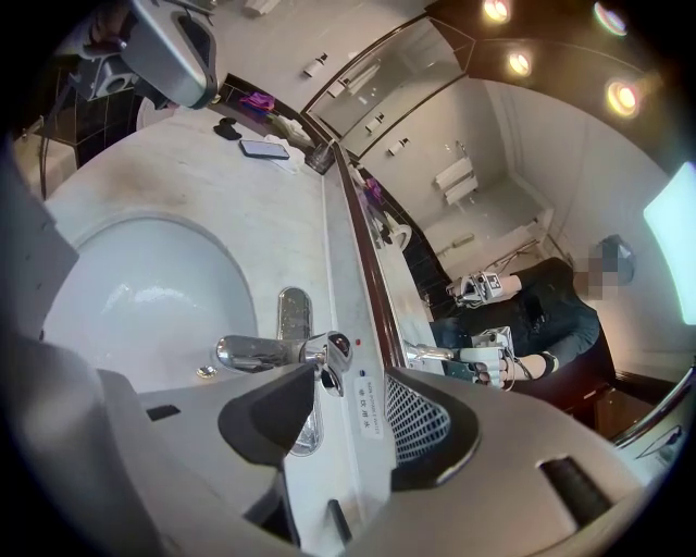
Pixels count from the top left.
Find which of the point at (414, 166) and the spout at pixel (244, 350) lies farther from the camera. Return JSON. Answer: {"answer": "point at (414, 166)"}
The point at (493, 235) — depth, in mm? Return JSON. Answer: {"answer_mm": 1262}
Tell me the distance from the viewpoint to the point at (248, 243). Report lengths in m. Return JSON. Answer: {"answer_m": 0.275}
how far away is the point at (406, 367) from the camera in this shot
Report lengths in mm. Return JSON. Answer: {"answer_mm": 205}
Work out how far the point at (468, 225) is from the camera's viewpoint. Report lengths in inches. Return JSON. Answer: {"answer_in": 56.8}
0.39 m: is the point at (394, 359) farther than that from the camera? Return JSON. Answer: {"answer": false}
